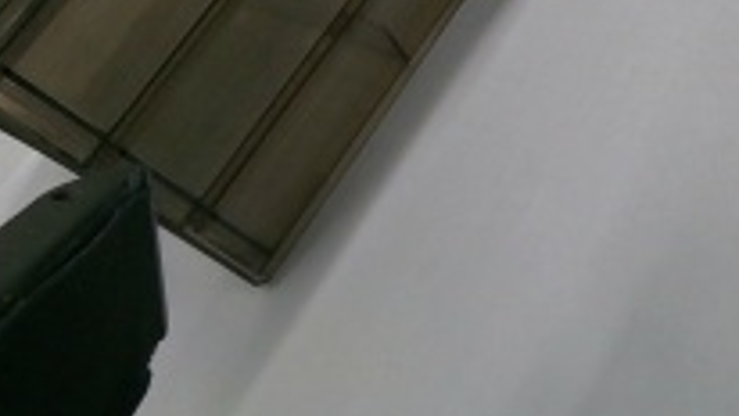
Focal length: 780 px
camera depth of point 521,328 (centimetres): 19.3
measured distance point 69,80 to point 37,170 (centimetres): 15.5
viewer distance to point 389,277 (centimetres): 21.7
